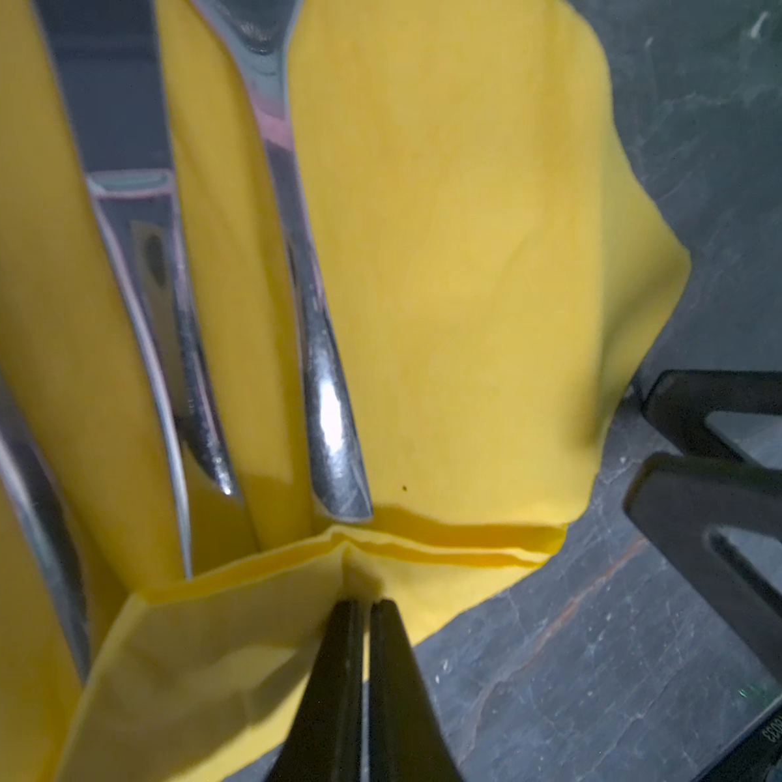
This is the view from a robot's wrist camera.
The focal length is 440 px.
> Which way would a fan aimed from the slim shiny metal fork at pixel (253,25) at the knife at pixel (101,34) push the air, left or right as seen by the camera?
left
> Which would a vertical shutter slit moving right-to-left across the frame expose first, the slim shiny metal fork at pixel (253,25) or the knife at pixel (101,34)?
the slim shiny metal fork
